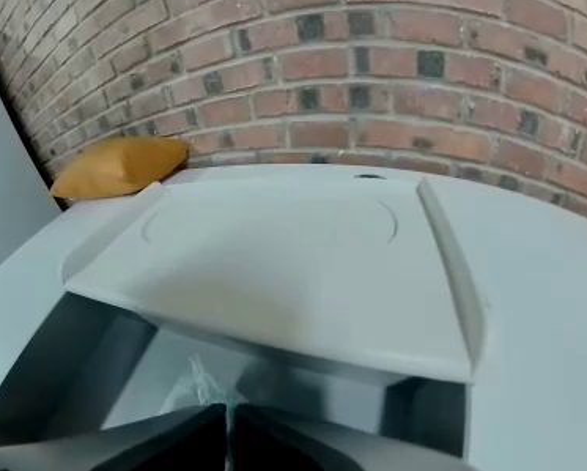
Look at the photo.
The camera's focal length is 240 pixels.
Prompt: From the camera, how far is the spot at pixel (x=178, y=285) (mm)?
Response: 110 mm

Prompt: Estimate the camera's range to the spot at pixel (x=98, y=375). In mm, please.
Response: 115 mm

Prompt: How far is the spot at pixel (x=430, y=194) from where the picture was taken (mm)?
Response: 151 mm

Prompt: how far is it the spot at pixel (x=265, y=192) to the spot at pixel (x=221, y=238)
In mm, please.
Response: 58 mm

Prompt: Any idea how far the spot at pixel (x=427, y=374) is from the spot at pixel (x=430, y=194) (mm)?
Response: 112 mm

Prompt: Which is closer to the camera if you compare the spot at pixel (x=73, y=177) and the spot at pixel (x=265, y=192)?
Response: The spot at pixel (x=265, y=192)

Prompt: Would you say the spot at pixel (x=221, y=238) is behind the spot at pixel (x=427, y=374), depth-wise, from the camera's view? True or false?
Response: True

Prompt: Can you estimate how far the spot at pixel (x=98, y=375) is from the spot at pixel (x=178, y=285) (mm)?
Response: 113 mm

